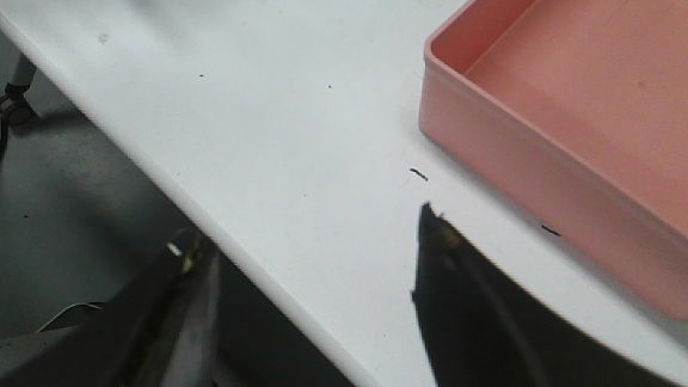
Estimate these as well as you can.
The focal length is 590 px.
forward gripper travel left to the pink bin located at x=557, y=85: 0.350 m
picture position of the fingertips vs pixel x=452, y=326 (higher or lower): higher
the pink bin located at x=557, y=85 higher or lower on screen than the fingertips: higher
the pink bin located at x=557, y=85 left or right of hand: right
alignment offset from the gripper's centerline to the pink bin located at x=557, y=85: right 0.197 m and down 0.077 m
